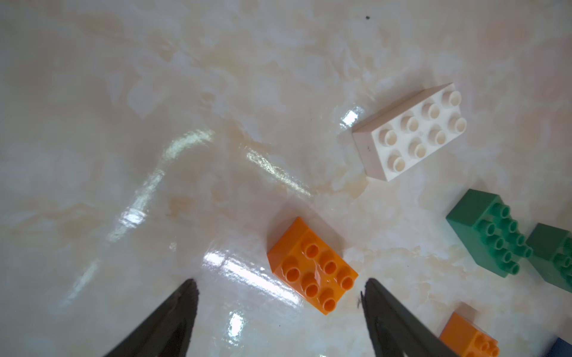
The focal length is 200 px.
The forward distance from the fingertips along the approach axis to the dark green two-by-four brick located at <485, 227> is 48 millimetres.
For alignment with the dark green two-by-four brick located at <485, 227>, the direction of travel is right.
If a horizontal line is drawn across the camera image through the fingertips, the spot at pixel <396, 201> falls above it.
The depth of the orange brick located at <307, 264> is 119 millimetres.
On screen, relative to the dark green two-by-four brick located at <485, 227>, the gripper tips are lower.
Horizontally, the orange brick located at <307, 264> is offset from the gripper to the right.
